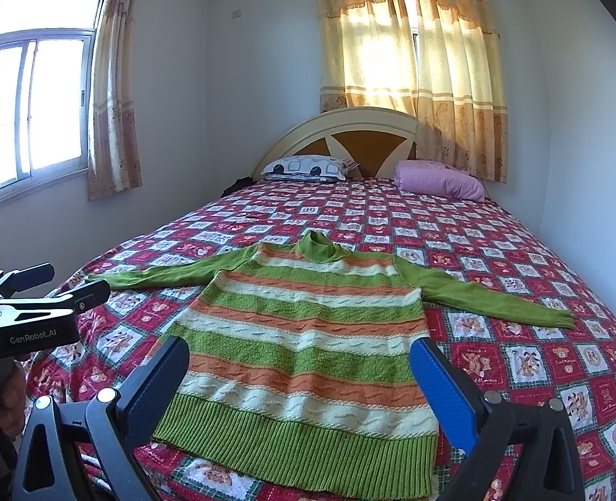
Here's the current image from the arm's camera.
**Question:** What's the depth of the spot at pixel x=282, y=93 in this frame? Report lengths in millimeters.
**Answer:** About 1832 millimeters.

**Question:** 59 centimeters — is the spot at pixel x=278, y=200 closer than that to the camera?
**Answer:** Nope.

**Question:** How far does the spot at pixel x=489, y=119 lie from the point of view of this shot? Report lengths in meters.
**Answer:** Close to 1.380 meters.

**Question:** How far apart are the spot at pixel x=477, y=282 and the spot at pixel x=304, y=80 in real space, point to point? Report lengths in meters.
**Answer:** ~1.913 meters

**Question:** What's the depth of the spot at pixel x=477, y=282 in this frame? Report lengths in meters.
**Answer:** Somewhere near 0.493 meters.

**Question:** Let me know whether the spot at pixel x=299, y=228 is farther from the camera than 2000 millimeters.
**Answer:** Nope.

